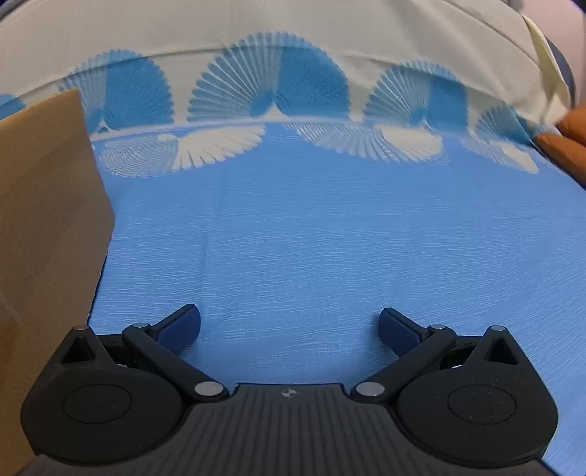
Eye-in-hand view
Give me the difference in range between point <409, 103> and point <103, 111>, the first being farther. In cm, please. No need to be exact. Spell it out. -> Seven centimetres
Tell me the distance from the viewpoint to point <214, 335>. In cm, please. No need to be exact. Spell it out. -> Thirteen centimetres
Depth to point <103, 322>, please. In cm, please. No need to be exact. Spell it out. -> Thirteen centimetres
Not the pixel distance, the real one: how far is point <409, 103> from point <404, 139> (cm)? No need to be exact. Spell it out. -> Sixteen centimetres
How far is it from point <103, 111> over to point <103, 322> (cm)? No need to be exact. Spell it out. -> Forty centimetres
i need the depth for point <320, 232>
In cm, please. No need to be exact. Spell it out. -> Eighteen centimetres
If I'm looking through this camera, how far away is point <263, 91> (cm)? No need to be exact. Spell it out. -> Thirty-eight centimetres
